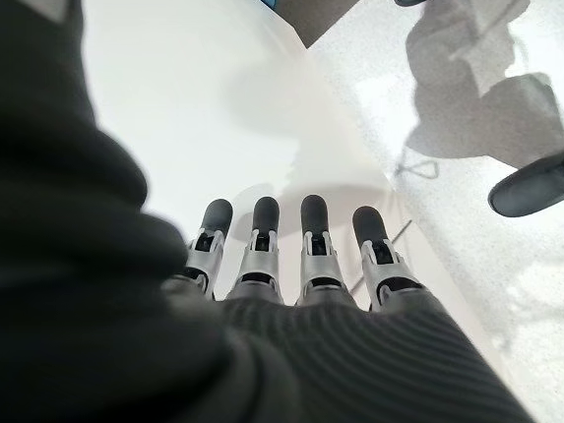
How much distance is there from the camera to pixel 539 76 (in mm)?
437

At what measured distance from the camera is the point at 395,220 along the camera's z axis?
39.8 cm

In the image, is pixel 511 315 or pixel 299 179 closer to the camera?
pixel 299 179

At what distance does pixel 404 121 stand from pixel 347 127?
14.7cm

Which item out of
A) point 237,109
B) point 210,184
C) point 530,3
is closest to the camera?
point 210,184

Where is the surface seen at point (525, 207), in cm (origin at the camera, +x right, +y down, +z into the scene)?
(36.1, -0.7, 44.9)

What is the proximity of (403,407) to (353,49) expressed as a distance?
63.0cm

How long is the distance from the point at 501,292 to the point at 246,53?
0.523m

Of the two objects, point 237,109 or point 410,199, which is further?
point 410,199

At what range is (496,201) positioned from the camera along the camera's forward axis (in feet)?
1.549

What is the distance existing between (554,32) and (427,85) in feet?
0.563

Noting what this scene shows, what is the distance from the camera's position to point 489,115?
1.555ft

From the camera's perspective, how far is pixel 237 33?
1.005 feet

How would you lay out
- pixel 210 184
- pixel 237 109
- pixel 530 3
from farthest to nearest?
1. pixel 530 3
2. pixel 237 109
3. pixel 210 184

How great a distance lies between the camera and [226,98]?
0.225 meters

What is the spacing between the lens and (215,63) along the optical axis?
9.33 inches

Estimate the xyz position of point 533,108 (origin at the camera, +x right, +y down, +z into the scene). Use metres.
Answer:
(0.373, -0.152, 0.445)

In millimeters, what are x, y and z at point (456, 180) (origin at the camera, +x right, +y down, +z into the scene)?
(292, -52, 504)

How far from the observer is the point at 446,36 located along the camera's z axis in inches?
19.29

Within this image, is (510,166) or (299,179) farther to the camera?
(510,166)

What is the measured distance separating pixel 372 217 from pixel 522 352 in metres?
0.541

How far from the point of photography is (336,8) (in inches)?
21.74

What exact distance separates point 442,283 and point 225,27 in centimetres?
41.7
